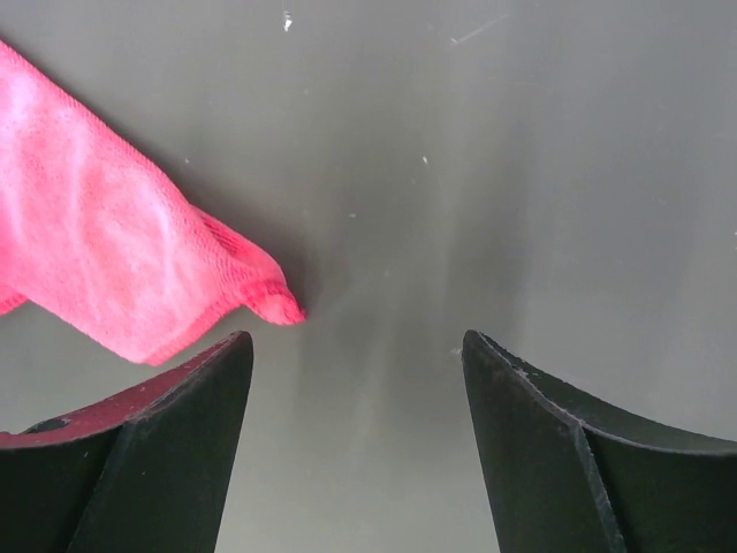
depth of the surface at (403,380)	0.177 metres
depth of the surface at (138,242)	0.180 metres
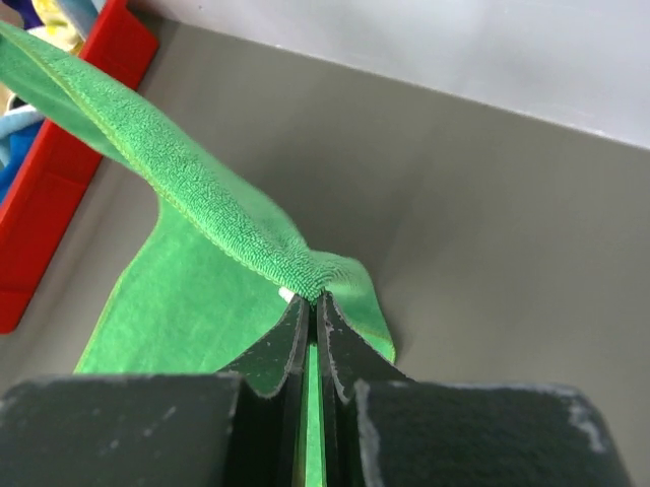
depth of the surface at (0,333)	0.463 metres
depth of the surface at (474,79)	0.284 metres
